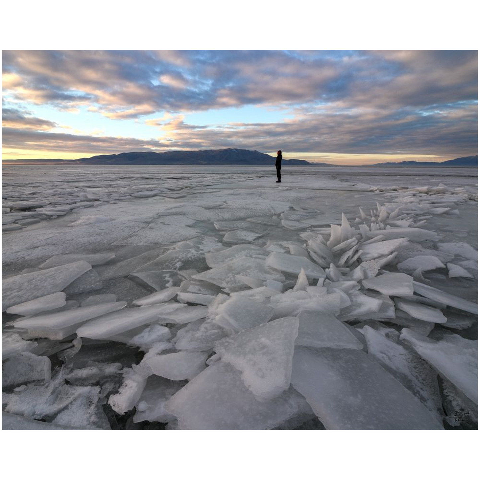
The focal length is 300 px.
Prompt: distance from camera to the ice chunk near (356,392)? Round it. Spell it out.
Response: one hundred forty-four centimetres

